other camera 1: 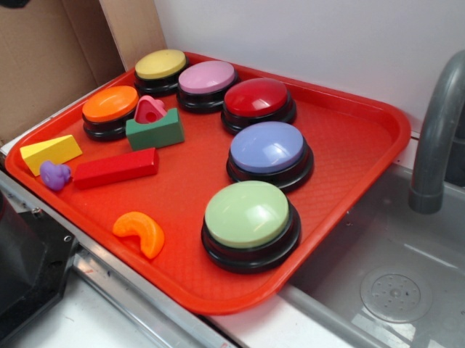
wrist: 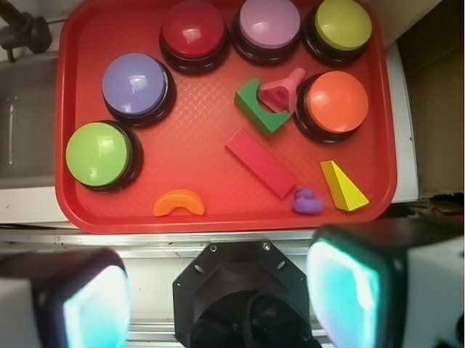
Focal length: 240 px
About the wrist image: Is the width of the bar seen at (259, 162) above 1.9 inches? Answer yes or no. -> No.
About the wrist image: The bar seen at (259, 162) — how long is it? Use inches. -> 3.7
